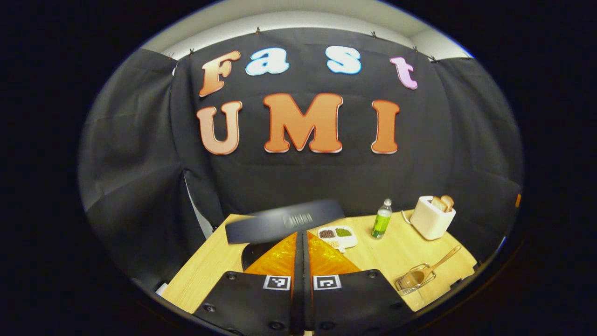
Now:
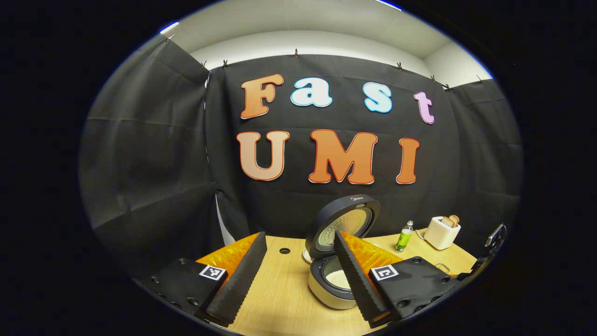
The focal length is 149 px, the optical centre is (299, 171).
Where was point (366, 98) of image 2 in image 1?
[329, 60]
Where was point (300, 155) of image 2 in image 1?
[256, 124]
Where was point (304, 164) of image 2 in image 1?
[260, 133]
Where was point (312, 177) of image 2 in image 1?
[268, 145]
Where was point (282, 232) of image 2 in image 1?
[248, 210]
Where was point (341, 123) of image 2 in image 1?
[299, 86]
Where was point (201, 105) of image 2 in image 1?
[167, 91]
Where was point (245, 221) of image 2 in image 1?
[217, 200]
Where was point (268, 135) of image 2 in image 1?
[223, 107]
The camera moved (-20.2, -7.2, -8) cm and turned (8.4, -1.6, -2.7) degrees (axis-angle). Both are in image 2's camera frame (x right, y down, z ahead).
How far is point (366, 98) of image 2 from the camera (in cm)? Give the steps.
Match in image 1: (329, 60)
Lens distortion: too large to triangulate
Depth by eye ≈ 73.3 cm
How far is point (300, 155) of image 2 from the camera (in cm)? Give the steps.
Match in image 1: (256, 124)
Lens distortion: too large to triangulate
Depth by eye ≈ 82.1 cm
